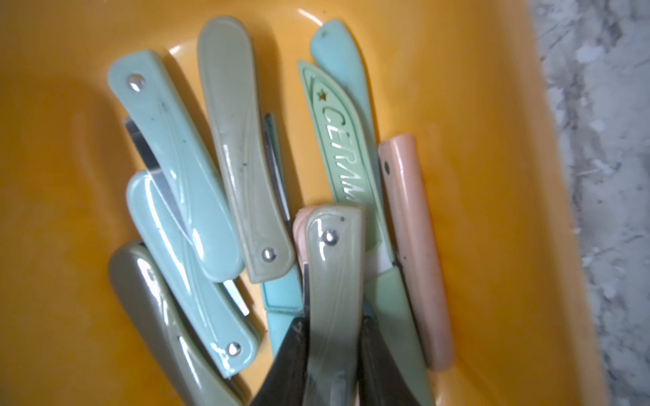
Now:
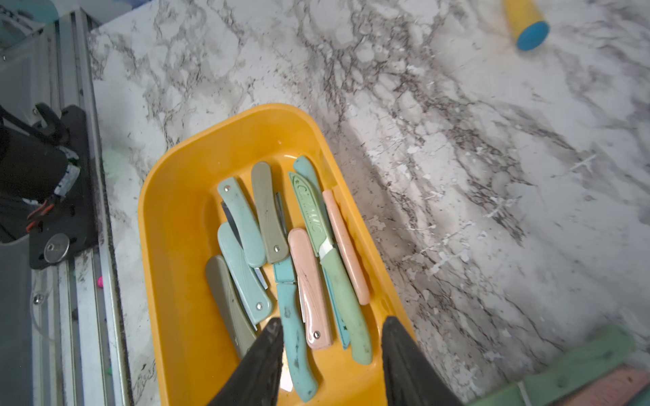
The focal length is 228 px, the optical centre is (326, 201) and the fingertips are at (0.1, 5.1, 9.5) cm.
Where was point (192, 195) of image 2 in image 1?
[48, 94]
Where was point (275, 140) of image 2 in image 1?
out of view
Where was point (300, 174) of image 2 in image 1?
[331, 75]
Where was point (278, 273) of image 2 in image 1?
[270, 295]
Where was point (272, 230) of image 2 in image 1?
[258, 213]
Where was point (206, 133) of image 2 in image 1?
out of view
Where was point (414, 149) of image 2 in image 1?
[592, 53]
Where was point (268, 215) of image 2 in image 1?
[248, 175]
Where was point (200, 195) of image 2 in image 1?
[69, 93]
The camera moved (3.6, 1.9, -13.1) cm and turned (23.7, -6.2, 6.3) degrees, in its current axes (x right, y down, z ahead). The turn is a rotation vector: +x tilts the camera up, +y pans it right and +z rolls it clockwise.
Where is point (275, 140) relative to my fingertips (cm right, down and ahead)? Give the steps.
Same point in image 1: out of view, so can't triangulate
Estimated depth ≈ 24.0 cm
Right of the camera ≈ -5.3 cm
Down from the camera ≈ -6.0 cm
From the fingertips = (right, down, depth) - fingertips = (-5.3, -6.0, 24.0) - (0.1, 5.1, 9.5) = (-5.4, -11.1, 14.5) cm
Between the fingers? no
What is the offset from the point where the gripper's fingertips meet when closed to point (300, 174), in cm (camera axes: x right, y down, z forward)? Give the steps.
Same point in image 1: (331, 75)
Lens distortion: small
With the camera's turn undone = (331, 75) rotated by (-23.7, 6.2, -6.3) degrees = (347, 179)
Parallax in x = 347 - 300 = 47 px
Pixels from centre = 347 - 326 = 21 px
Depth = (focal length × move right - pixels from centre × move ahead) / parallax = (228 × 3.6 - 21 × (-13.1)) / 47 = (820.8 - (-275.1)) / 47 = 1095.9 / 47 = 23.3 cm
Right of the camera ≈ -2.7 cm
Down from the camera ≈ -2.6 cm
From the fingertips = (right, down, depth) - fingertips = (-2.7, -2.6, 23.3) - (0.1, 5.1, 9.5) = (-2.8, -7.7, 13.8) cm
Between the fingers? no
